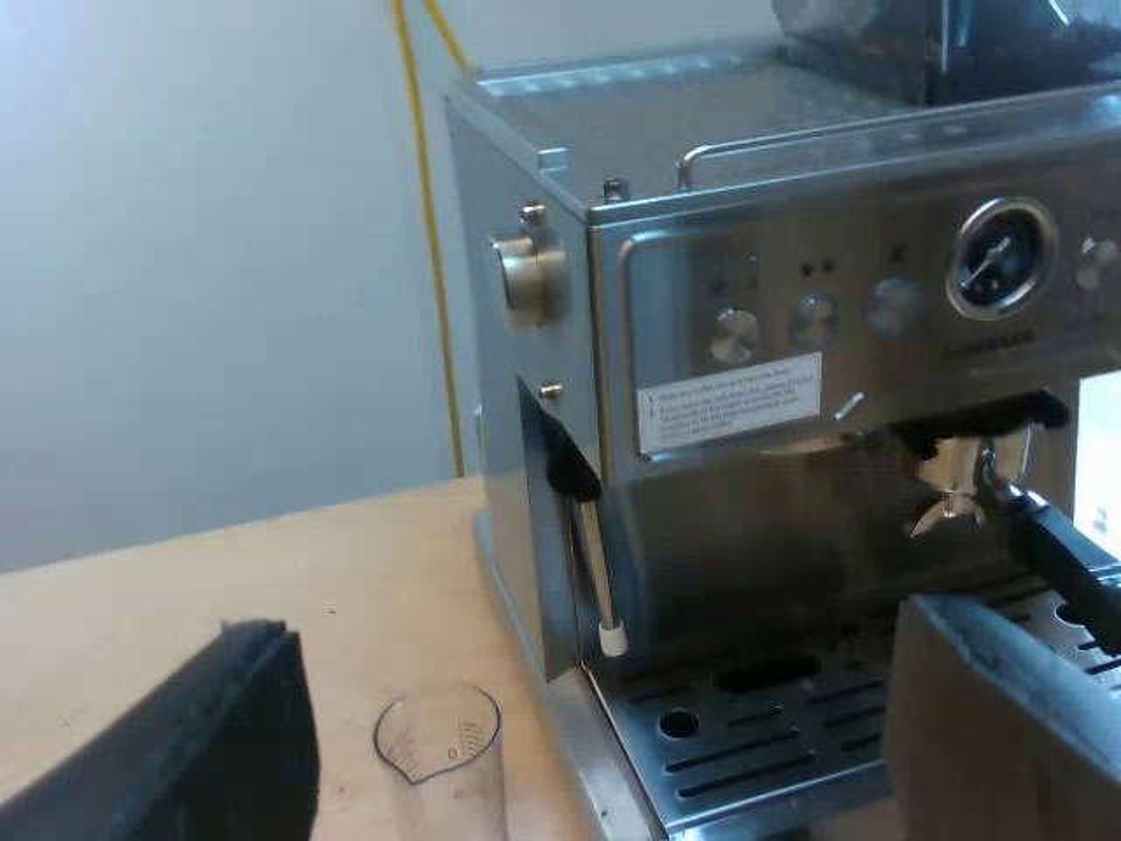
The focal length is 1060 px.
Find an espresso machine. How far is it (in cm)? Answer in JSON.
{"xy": [789, 402], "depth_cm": 37.4}
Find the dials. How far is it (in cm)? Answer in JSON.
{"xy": [815, 321], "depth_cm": 36.3}
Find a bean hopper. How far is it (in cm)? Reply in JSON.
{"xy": [874, 44], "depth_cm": 44.6}
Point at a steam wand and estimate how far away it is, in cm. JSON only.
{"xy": [592, 563], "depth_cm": 49.3}
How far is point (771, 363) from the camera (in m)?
0.365
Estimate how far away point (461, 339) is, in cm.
120.7
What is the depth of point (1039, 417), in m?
0.478
